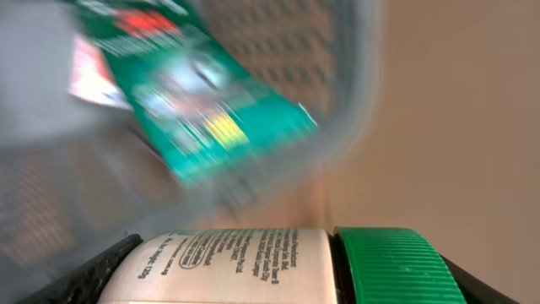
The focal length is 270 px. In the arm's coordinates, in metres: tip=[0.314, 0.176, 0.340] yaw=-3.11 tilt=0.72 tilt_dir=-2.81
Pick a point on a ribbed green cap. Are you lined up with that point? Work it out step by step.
Ribbed green cap: at (402, 268)
Where the gripper would land if lowered straight down: (104, 126)
Gap right in the image ≈ 0.006 m
Gap up in the image ≈ 0.014 m (measured parallel to the ground, though from here the point appears below the landing spot)
Image right, in the arm's axes = (cos(yaw), sin(yaw)) = (cos(-3.11), sin(-3.11)) = (-1.000, -0.032)
Image up, in the arm's axes = (-sin(yaw), cos(yaw)) = (0.032, -1.000)
Move = gap right · image right + gap up · image up = 0.006 · (-1.000, -0.032) + 0.014 · (0.032, -1.000) = (-0.006, -0.014) m
Target = tip + move = (0.314, 0.176) + (-0.006, -0.014) = (0.308, 0.162) m
Distance to move = √((-0.006)² + (-0.014)²) = 0.015 m
Lined up (within 0.02 m)? 0.015 < 0.02, so yes
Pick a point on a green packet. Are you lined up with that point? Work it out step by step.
Green packet: at (195, 101)
Where the gripper would land if lowered straight down: (104, 126)
Gap right in the image ≈ 0.056 m
Gap up in the image ≈ 0.036 m
Image right, in the arm's axes = (cos(yaw), sin(yaw)) = (cos(-3.11), sin(-3.11)) = (-1.000, -0.032)
Image up, in the arm's axes = (-sin(yaw), cos(yaw)) = (0.032, -1.000)
Move = gap right · image right + gap up · image up = 0.056 · (-1.000, -0.032) + 0.036 · (0.032, -1.000) = (-0.055, -0.038) m
Target = tip + move = (0.314, 0.176) + (-0.055, -0.038) = (0.259, 0.138) m
Distance to move = √((-0.055)² + (-0.038)²) = 0.067 m
Lined up (within 0.02 m)? 0.067 ≥ 0.02, so no
